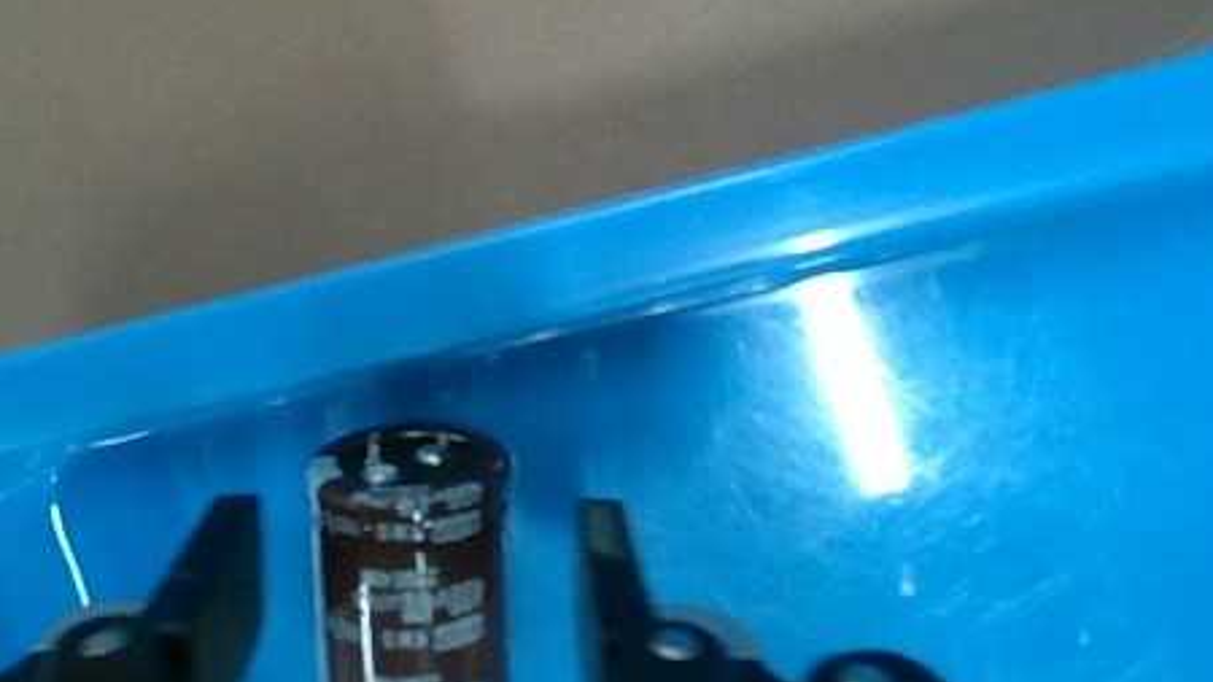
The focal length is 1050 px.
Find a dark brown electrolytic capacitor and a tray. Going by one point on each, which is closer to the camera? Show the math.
Dark brown electrolytic capacitor: at (408, 610), depth ≈ 13.6 cm
Tray: at (1012, 429), depth ≈ 15.7 cm
Depths: 13.6 < 15.7
Answer: dark brown electrolytic capacitor
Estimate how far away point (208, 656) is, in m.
0.130
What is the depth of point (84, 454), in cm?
16.3
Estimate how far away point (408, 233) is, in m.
0.166
